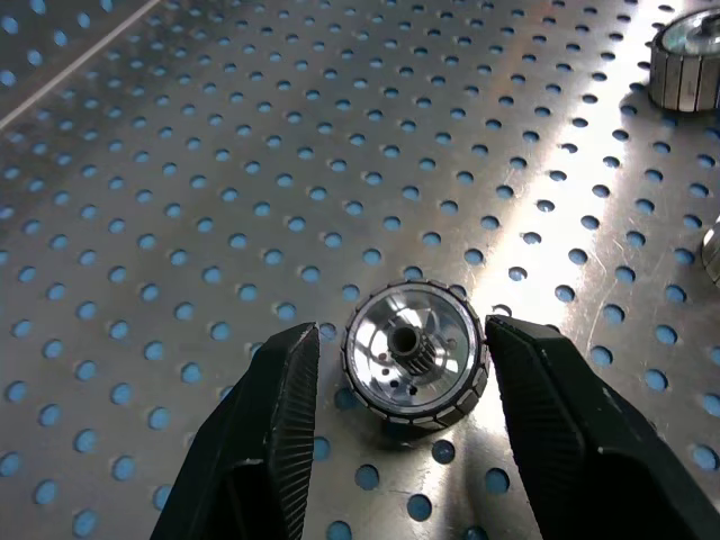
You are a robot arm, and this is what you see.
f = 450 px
Less than 100 millimeters from the camera: is that where the spot at 486,42 is? Write 1 for yes and 0 for no.
Answer: 0
From the camera, how far is the spot at 416,299 (millimeters)?
Answer: 135 millimeters
What is the depth value of the spot at 71,432 (millimeters)?
Answer: 160 millimeters
